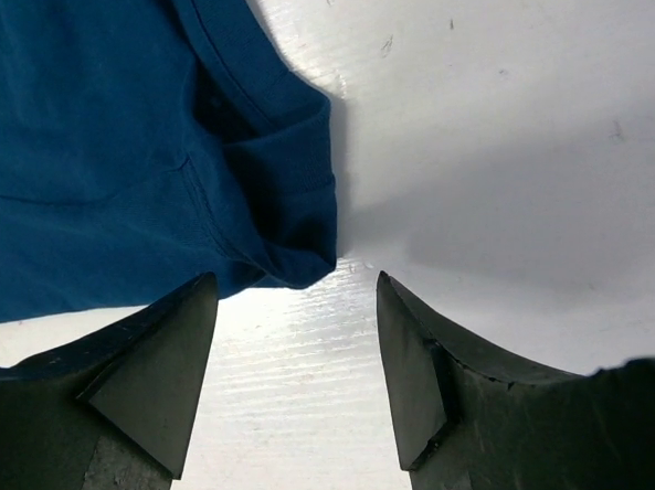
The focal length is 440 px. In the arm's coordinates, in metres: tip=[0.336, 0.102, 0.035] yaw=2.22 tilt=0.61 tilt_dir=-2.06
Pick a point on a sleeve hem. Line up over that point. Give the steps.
Sleeve hem: at (302, 245)
Spot straight below the gripper: (303, 274)
Offset right in the image ≈ -0.004 m
Offset up in the image ≈ 0.008 m
Image right, in the arm's axes = (cos(yaw), sin(yaw)) = (cos(2.22), sin(2.22)) = (-0.605, 0.797)
Image up, in the arm's axes = (-sin(yaw), cos(yaw)) = (-0.797, -0.605)
Move = offset right × image right + offset up × image up = -0.004 × (-0.605, 0.797) + 0.008 × (-0.797, -0.605) = (-0.004, -0.008) m
Target = tip + move = (0.336, 0.102) + (-0.004, -0.008) = (0.332, 0.094) m
Length of the move = √((-0.004)² + (-0.008)²) = 0.009 m
Lined up already (within 0.02 m)? 0.009 < 0.02, so yes
